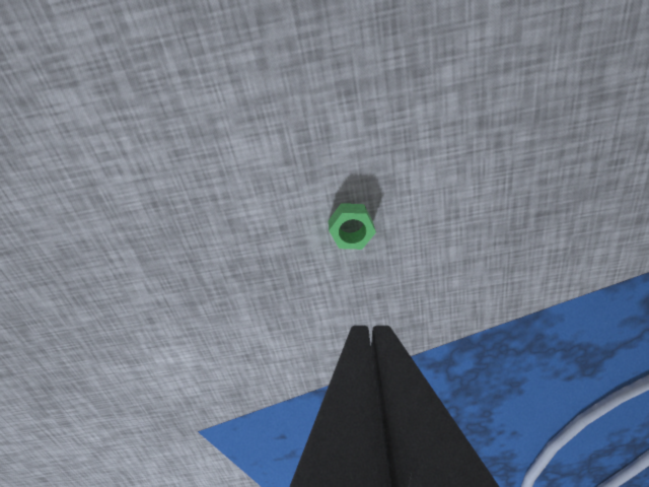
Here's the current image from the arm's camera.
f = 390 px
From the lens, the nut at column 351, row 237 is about 15.9cm away.
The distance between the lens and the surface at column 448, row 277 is 17.6cm.
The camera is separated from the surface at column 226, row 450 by 24.2cm.
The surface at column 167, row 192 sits 15.1cm from the camera.
